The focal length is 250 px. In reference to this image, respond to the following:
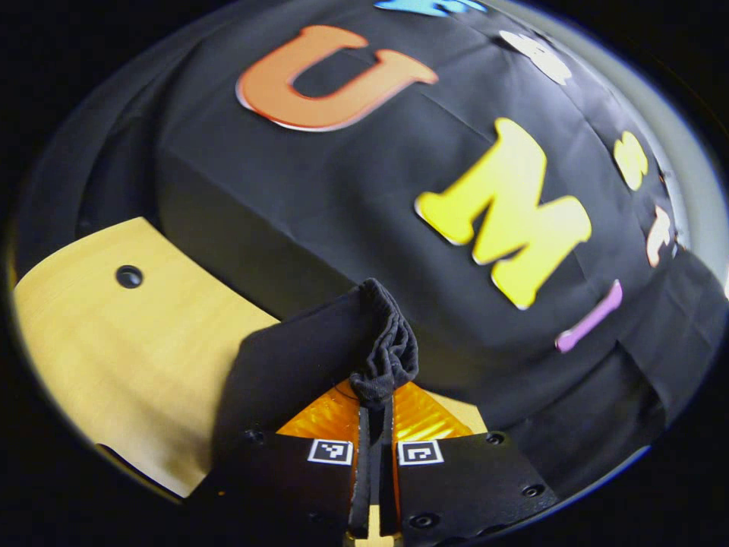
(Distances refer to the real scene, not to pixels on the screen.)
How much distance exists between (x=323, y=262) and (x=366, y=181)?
0.162 metres

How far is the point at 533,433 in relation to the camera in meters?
0.563

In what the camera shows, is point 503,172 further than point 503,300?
No

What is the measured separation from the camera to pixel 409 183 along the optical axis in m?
0.357

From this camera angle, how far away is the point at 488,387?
584 millimetres

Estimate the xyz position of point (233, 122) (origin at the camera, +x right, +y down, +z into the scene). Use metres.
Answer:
(-0.234, -0.296, 0.297)

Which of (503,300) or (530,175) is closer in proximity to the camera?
(530,175)

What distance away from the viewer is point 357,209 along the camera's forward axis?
36.8 centimetres

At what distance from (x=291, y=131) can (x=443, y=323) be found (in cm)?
48.6

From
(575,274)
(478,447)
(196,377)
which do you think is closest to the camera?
(478,447)

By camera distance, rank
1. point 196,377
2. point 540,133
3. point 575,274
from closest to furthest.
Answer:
point 196,377, point 540,133, point 575,274

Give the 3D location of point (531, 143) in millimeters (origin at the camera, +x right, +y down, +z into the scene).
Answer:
(308, -284, 316)

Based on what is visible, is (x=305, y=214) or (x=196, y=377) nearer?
(x=196, y=377)

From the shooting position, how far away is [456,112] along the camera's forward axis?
311mm

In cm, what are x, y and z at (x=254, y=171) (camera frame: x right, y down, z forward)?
(-18.1, -18.7, 33.4)

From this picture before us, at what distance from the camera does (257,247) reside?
1.250 ft

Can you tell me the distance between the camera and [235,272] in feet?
1.343

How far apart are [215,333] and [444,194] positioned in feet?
1.518

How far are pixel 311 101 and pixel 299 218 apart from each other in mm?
234

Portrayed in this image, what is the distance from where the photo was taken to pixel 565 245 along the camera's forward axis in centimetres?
39.5

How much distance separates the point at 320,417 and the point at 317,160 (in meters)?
0.374

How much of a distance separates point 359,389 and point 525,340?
1.909 feet

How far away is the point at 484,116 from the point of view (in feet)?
1.013
